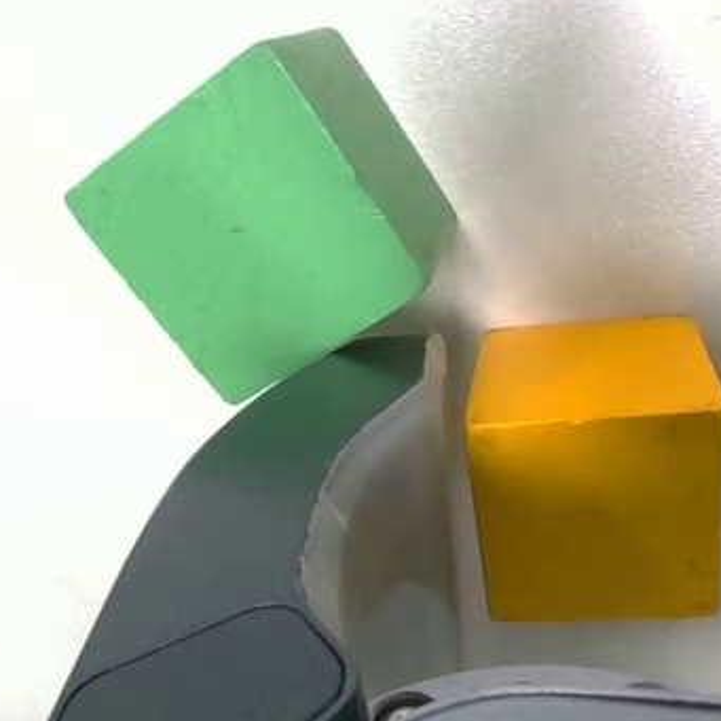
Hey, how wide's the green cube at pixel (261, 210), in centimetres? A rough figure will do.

The real width of the green cube at pixel (261, 210) is roughly 5 cm.

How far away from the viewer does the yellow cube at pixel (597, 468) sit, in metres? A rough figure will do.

The range from the camera to the yellow cube at pixel (597, 468) is 0.12 m.

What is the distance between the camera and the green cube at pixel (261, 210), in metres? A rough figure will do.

The distance between the lens and the green cube at pixel (261, 210) is 0.12 m.

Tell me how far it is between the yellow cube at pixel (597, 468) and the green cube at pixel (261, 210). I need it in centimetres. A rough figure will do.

The Euclidean distance from the yellow cube at pixel (597, 468) to the green cube at pixel (261, 210) measures 6 cm.

